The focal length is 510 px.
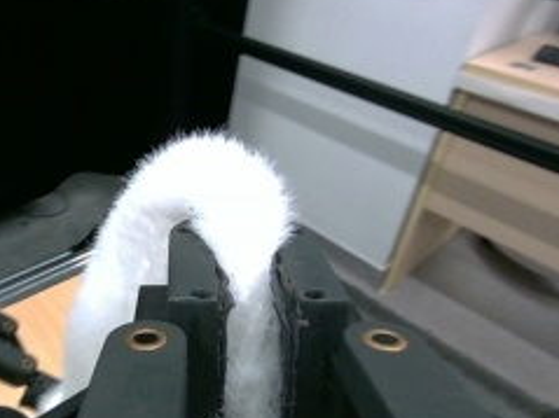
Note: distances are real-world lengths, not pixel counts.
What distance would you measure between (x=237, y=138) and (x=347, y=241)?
530 mm

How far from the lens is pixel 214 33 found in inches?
54.37

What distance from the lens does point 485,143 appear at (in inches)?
40.77

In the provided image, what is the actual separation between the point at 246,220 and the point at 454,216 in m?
1.464

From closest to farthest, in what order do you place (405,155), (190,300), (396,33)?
(190,300)
(396,33)
(405,155)

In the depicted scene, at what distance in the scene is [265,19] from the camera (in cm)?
159.1

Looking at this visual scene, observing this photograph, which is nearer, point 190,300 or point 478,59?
point 190,300

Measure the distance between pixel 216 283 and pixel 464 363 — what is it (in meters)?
1.545

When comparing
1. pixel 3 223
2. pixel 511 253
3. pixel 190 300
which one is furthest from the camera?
pixel 511 253

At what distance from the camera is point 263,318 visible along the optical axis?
0.305ft

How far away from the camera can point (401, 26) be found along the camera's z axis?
4.446ft

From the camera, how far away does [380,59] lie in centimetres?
141.8

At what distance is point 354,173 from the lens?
1.594 m

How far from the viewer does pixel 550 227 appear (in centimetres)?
135.3

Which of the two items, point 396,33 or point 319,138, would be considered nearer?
point 396,33

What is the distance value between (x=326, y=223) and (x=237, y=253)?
5.371 ft

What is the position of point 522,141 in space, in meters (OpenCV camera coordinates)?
(0.424, -0.119, 0.991)

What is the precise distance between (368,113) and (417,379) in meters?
1.480

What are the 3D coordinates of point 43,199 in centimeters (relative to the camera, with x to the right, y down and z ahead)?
(-84.4, -3.5, 171.3)

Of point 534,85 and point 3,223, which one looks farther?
point 3,223

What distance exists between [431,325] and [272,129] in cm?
78.3

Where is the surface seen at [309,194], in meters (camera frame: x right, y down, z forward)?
(0.092, -0.045, 1.724)

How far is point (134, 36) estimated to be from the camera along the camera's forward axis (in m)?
1.638
